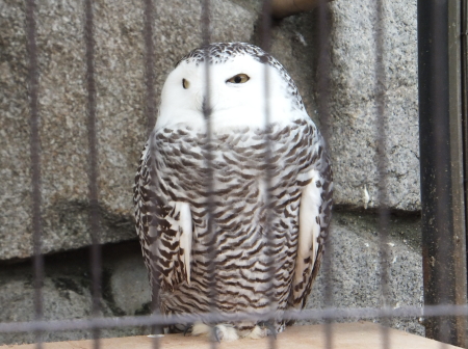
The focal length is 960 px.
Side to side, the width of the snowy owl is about 0.30 m.
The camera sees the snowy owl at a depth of 1.43 m.
